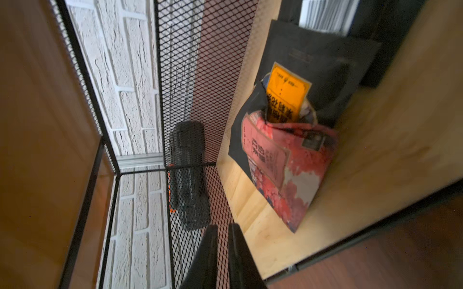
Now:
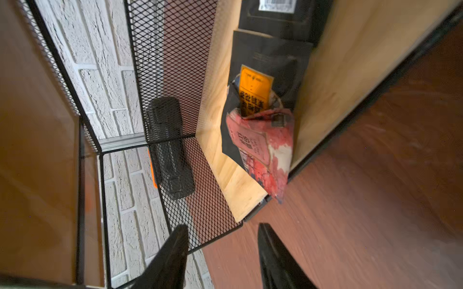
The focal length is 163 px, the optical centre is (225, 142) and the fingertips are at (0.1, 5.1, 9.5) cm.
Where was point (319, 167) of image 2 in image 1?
[388, 248]
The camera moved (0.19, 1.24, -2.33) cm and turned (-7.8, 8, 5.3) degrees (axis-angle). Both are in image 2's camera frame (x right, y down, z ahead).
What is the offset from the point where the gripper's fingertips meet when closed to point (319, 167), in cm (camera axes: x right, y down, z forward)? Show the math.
Same point in image 1: (388, 248)
Lens distortion: small
Without the rotation = (388, 248) rotated by (7.8, -8, -5.3) degrees = (346, 198)
Shift in y = 198 − 167 = 31 px
Pixels from centre = 198 − 142 = 56 px
Depth = (focal length × move down − pixels from centre × move ahead) ÷ shift = (163 × 1.24 − 56 × (-2.33)) ÷ 31 = (202.12 − (-130.48)) ÷ 31 = 332.6 ÷ 31 = 10.7 cm
Right of the camera = (x − centre x) × depth ÷ focal length = (319 − 225) × 10.7 ÷ 163 = 6.2 cm
Down from the camera = (y − centre y) × depth ÷ focal length = (167 − 142) × 10.7 ÷ 163 = 1.6 cm
Offset = (right, down, depth) − fingertips = (6.2, 1.6, 10.7) − (0.1, 5.1, 9.5) = (6.1, -3.5, 1.2) cm
Would the fingertips close on that exact spot? no
